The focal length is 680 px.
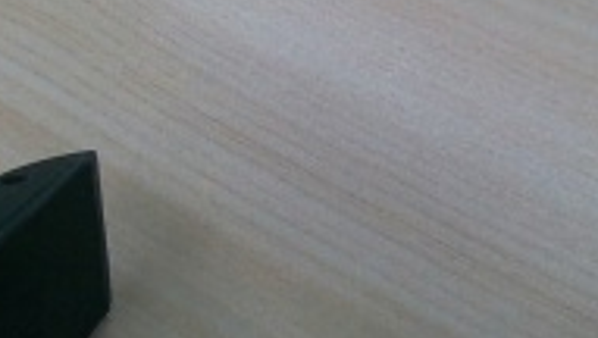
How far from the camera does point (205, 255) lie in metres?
0.102

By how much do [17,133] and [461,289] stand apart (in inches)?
2.88

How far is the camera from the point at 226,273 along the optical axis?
10.0 centimetres

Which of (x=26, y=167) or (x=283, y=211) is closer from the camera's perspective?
(x=26, y=167)

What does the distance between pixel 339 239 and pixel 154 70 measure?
0.139ft

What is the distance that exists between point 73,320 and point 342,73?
2.23 inches

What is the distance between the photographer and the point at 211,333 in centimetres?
9.7

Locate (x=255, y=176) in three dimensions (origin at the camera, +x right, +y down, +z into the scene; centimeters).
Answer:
(-0.6, 0.1, 10.6)

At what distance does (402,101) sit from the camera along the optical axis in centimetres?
10.9

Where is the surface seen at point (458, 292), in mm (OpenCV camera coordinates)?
(23, 17, 96)

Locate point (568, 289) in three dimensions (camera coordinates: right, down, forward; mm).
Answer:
(38, 17, 95)

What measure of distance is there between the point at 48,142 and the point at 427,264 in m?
0.062

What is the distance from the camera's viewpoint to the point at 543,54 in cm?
11.0

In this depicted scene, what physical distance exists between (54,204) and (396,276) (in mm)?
48

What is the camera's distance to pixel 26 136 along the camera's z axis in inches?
4.41

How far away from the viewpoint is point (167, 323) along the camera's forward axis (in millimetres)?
98

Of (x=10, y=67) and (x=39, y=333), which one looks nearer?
(x=39, y=333)

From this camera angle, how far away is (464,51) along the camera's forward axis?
0.366 feet

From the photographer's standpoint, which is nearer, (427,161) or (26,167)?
(26,167)

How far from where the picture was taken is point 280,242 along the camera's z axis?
0.101 metres
